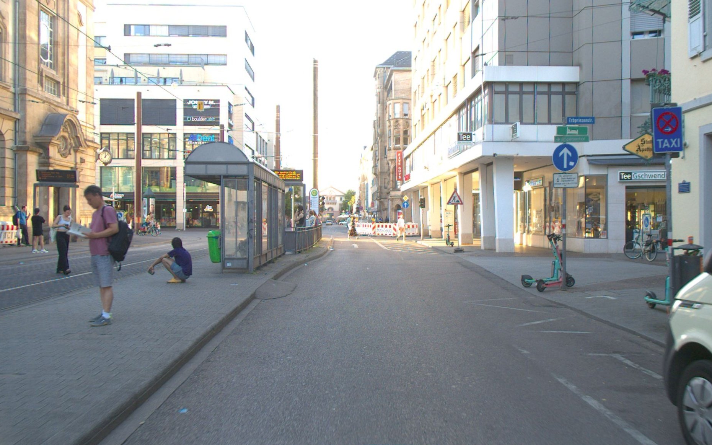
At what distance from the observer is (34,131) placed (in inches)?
1293

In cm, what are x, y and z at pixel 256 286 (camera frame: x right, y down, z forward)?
(-201, 122, 1247)

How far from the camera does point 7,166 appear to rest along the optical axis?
3117cm

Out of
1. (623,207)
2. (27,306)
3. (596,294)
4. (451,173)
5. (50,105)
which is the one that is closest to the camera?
(27,306)

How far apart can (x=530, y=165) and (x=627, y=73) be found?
784 centimetres

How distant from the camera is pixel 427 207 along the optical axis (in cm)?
5556

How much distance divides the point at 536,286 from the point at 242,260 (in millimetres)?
7106

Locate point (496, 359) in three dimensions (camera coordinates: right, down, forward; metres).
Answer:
(1.57, 1.46, 6.93)

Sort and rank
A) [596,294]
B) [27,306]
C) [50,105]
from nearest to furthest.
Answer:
[27,306]
[596,294]
[50,105]

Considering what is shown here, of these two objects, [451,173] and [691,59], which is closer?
[691,59]

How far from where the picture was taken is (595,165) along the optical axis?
27.1 metres

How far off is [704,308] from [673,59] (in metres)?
11.1

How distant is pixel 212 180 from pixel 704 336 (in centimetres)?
1495

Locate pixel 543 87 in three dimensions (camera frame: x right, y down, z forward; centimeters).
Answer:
(857, -590, 2812)

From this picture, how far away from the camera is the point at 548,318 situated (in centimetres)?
991

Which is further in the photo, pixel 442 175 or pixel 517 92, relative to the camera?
pixel 442 175

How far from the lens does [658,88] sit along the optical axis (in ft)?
48.8

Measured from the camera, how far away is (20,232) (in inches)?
1175

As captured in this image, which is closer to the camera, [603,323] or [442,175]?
[603,323]

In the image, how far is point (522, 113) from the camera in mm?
28108

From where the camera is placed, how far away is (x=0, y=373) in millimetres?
5330

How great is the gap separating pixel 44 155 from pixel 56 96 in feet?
14.9

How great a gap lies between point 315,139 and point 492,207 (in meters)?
18.8
